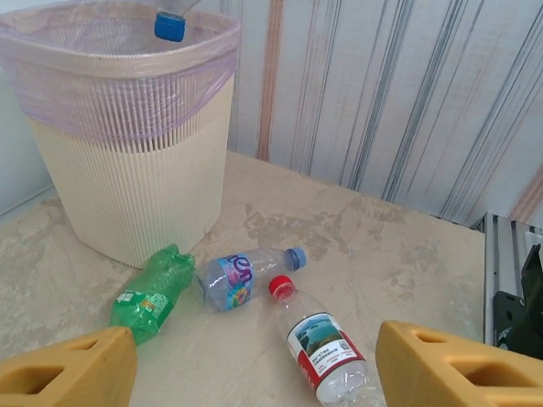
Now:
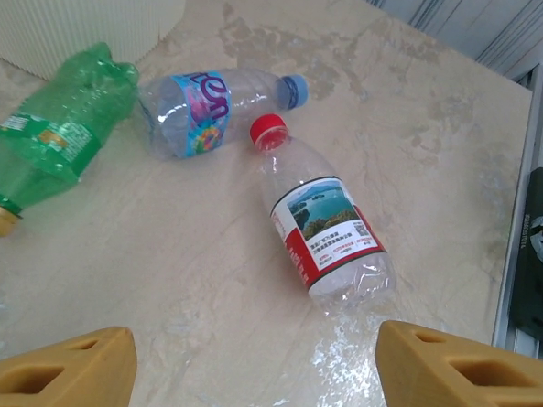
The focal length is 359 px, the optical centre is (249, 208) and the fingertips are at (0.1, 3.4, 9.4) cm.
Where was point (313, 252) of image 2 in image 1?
[314, 364]
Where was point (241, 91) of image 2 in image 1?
[259, 263]
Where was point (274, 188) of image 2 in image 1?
[286, 325]
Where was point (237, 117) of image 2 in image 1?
[260, 279]
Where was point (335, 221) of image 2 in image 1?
[326, 342]
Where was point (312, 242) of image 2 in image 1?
[313, 358]
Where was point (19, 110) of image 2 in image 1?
[127, 289]
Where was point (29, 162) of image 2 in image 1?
[133, 320]
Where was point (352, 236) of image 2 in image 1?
[338, 350]
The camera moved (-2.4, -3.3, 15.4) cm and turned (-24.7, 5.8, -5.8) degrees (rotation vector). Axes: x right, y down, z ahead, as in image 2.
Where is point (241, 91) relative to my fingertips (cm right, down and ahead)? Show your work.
Match in image 1: (259, 263)
Lens distortion: small
Corrected for the turn = (259, 263) rotated by (24.7, -5.8, 5.8) degrees = (224, 104)
Disparity in x = 224 − 241 = -17 px
Pixels from centre = 224 − 249 = -25 px
Depth = (focal length × move right − pixels from centre × move ahead) / disparity = (359 × (-2.4) − (-25) × 15.4) / (-17) = (-861.6 − (-385)) / (-17) = -476.6 / (-17) = 28.0 cm
Right of the camera ≈ -0.7 cm
Down from the camera ≈ -9.3 cm
Offset = (right, down, depth) − fingertips = (-0.7, -9.3, 28.0) − (0.1, 3.4, 9.4) = (-0.8, -12.7, 18.6) cm
Between the fingers? no
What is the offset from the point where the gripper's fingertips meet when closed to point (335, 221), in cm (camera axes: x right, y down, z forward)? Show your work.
Match in image 1: (326, 342)
Lens distortion: small
Corrected for the turn = (326, 342) rotated by (24.7, -5.8, 5.8) degrees = (279, 186)
Disparity in x = 279 − 335 = -56 px
Pixels from centre = 279 − 249 = 30 px
Depth = (focal length × move right − pixels from centre × move ahead) / disparity = (359 × (-2.4) − 30 × 15.4) / (-56) = (-861.6 − 462) / (-56) = -1323.6 / (-56) = 23.6 cm
Right of the camera = (x − centre x) × depth / focal length = (335 − 249) × 23.6 / 359 = 5.7 cm
Down from the camera = (y − centre y) × depth / focal length = (221 − 208) × 23.6 / 359 = 0.9 cm
Offset = (right, down, depth) − fingertips = (5.7, 0.9, 23.6) − (0.1, 3.4, 9.4) = (5.6, -2.5, 14.2) cm
Between the fingers? no
